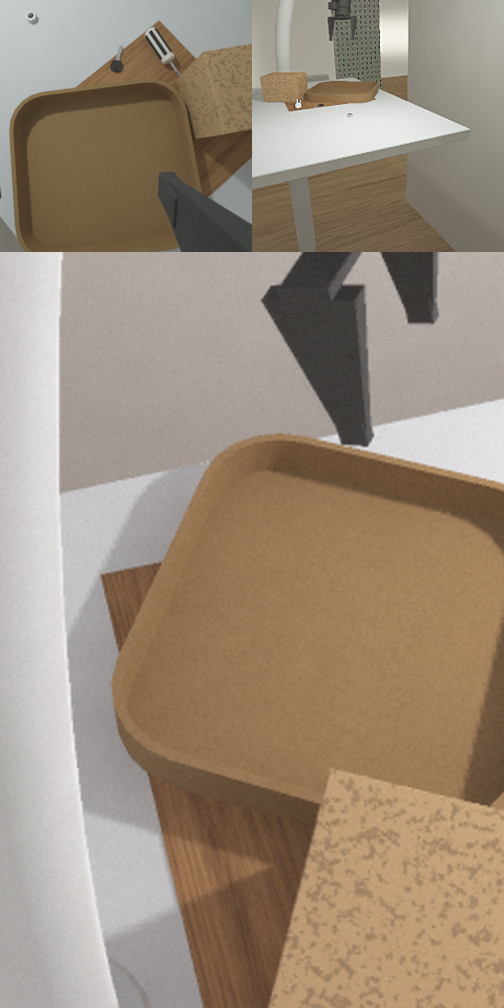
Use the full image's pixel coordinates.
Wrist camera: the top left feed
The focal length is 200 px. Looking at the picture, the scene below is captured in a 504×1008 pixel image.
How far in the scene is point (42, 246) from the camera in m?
0.277

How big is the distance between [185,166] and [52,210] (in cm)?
21.3

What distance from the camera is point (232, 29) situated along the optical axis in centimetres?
35.7

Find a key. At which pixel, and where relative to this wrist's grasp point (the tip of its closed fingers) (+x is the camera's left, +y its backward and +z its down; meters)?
[117,62], offset (-0.008, -0.229, -0.136)

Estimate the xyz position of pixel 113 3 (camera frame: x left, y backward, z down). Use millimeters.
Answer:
(24, -347, -217)

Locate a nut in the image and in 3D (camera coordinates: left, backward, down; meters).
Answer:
(29, 15), at (0.168, -0.328, -0.192)

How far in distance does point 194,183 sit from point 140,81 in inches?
6.48

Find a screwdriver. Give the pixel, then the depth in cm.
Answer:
[160, 48], 31.8 cm

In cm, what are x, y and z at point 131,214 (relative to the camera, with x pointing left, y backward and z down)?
(-0.7, -29.8, 13.3)

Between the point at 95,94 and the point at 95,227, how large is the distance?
20.4 cm

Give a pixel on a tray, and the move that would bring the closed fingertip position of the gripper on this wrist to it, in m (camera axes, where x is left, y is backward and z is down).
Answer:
(99,166), offset (0.019, -0.205, 0.033)

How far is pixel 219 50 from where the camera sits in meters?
0.244

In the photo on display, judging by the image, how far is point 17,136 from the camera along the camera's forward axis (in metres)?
0.281

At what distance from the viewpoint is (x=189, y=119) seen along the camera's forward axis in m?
0.311

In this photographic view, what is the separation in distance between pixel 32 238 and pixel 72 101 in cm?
21.2

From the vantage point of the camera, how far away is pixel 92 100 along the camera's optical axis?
31.6 centimetres

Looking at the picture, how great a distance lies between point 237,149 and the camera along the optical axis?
328mm

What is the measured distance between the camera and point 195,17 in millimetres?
355
